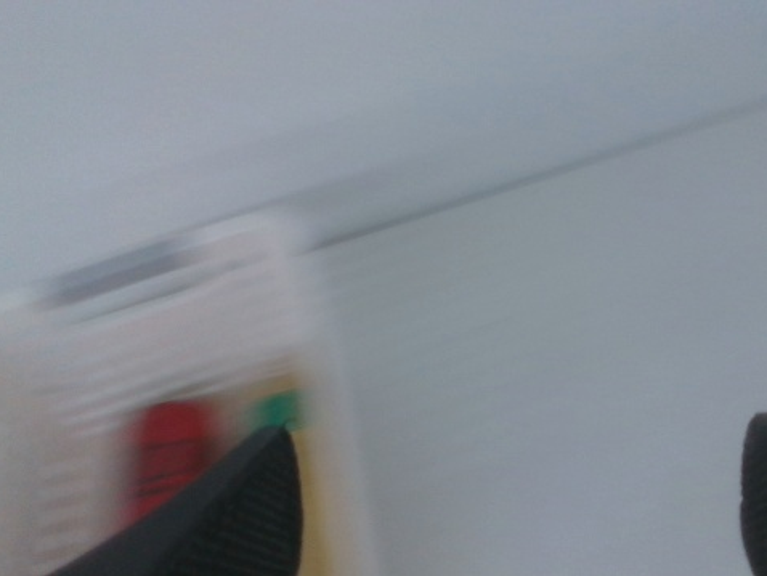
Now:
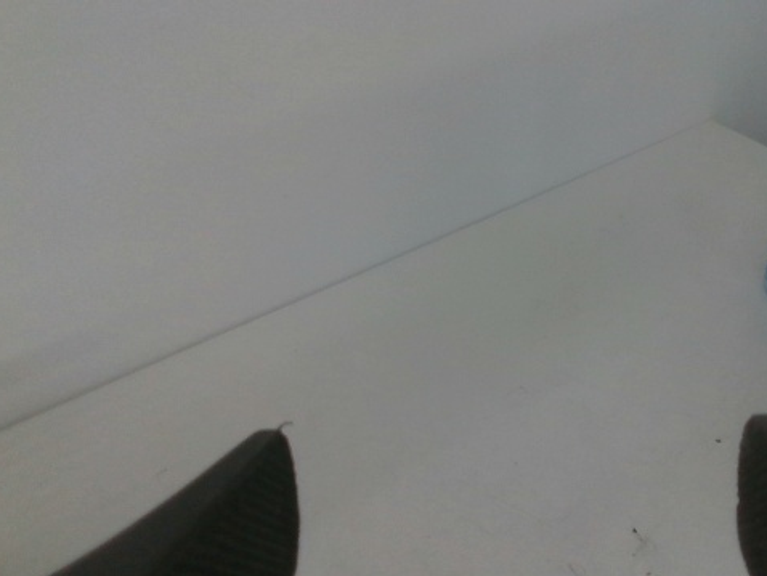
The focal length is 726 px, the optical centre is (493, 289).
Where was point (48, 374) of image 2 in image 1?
[399, 197]
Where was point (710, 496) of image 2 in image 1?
out of view
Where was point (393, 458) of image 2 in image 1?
[764, 362]
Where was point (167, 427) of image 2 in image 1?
[511, 274]
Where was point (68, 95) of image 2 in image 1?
out of view
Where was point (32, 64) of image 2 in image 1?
out of view
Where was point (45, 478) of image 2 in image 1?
[395, 304]
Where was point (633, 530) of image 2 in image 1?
out of view
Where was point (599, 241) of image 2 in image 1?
out of view
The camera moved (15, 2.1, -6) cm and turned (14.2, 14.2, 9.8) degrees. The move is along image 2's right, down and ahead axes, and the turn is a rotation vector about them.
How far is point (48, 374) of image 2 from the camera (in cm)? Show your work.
In image 1: (399, 197)
Lens distortion: small
Corrected for the turn = (399, 197) rotated by (-14.2, -14.2, -9.8) degrees = (206, 413)
Parallax in x = 206 - 48 = 158 px
Pixels from centre = 206 - 493 = -287 px
Depth = (focal length * move right - pixels from centre * move ahead) / parallax = (726 * 15 - (-287) * (-6)) / 158 = (10890 - 1722) / 158 = 9168 / 158 = 58.0 cm
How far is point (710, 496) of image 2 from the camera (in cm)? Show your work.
In image 1: out of view, so can't triangulate
Estimated depth: about 50.9 cm
